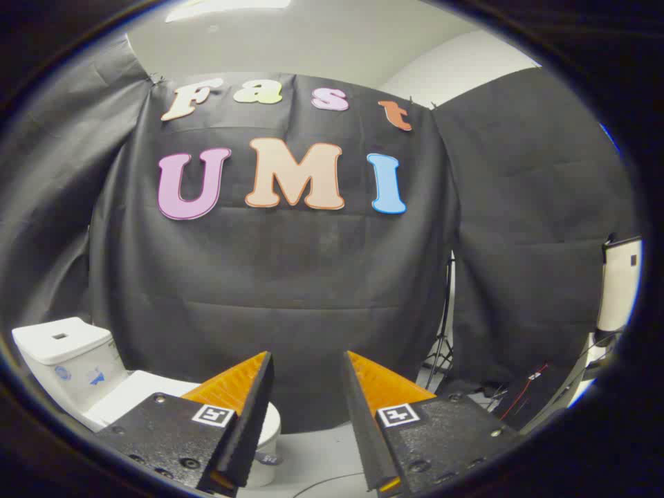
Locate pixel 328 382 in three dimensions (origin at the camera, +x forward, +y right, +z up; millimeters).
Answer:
(750, -4, -622)

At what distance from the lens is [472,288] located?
939 millimetres

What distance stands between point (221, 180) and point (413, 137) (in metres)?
1.07

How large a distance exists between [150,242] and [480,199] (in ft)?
4.88

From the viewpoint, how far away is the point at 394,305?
86.0 centimetres

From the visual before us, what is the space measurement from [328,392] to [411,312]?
0.54m

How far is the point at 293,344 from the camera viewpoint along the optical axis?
74.0 cm

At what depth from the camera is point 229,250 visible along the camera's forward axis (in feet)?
2.41

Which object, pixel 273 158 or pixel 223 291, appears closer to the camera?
pixel 223 291

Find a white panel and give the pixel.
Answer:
[622, 284]

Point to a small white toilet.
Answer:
[95,376]

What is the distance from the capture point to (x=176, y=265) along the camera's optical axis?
67.2cm

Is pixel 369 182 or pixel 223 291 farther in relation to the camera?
pixel 369 182

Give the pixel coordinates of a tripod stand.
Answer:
[440,346]

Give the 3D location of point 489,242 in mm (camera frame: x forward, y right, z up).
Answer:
(851, 740, 40)

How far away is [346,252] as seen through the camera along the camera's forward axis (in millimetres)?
852

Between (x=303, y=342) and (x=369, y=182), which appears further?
(x=369, y=182)

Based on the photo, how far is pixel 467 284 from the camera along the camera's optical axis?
963 mm

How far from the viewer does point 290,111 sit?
0.92 m

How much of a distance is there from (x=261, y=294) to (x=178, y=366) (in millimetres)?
521
